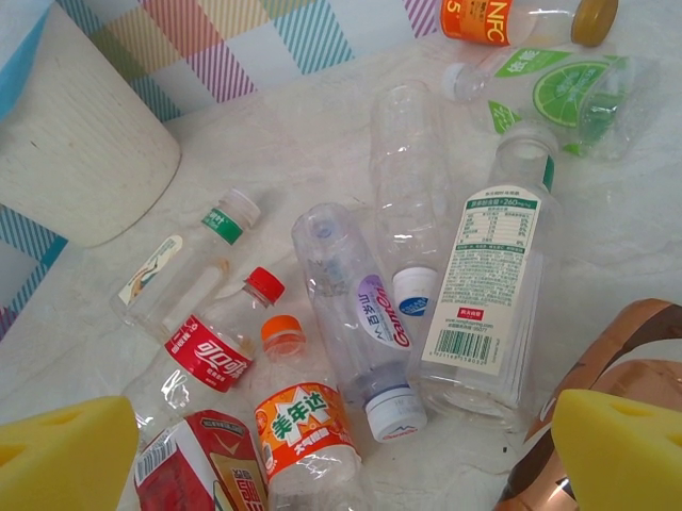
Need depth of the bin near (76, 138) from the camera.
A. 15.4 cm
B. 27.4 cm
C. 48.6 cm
C. 48.6 cm
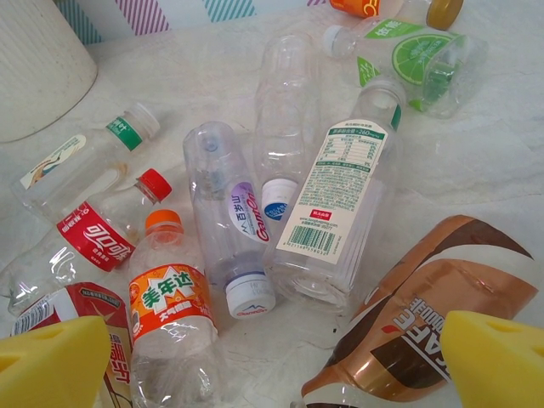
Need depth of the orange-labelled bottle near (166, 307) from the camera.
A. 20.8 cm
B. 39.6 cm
A. 20.8 cm
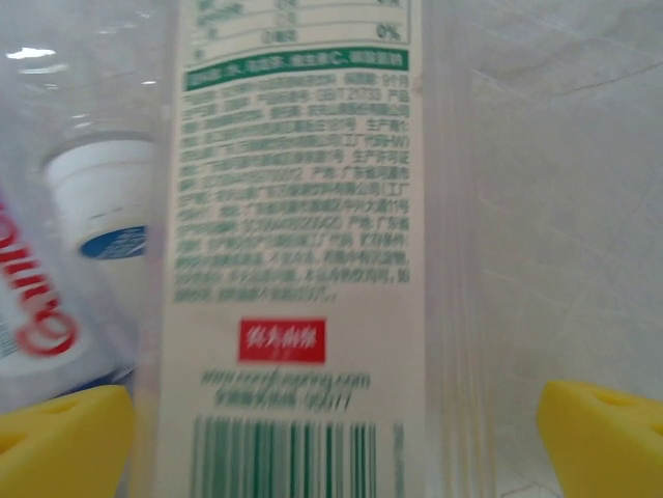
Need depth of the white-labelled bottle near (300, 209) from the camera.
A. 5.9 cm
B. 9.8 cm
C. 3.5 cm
A. 5.9 cm
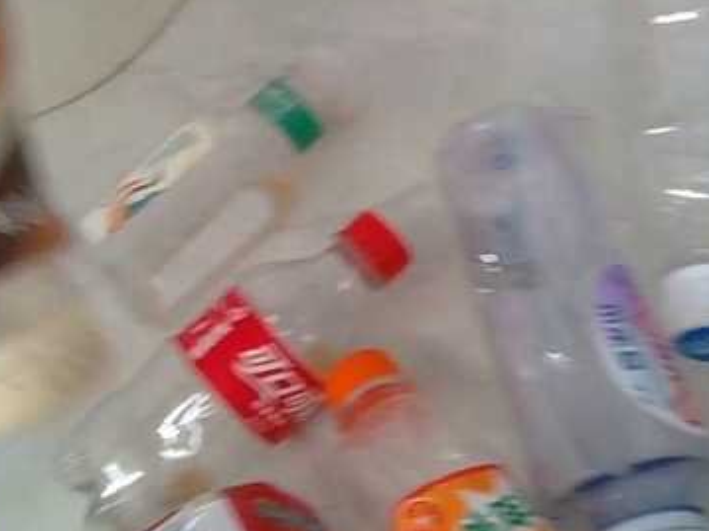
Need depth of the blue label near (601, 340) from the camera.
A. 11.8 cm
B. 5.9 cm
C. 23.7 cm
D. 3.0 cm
C. 23.7 cm
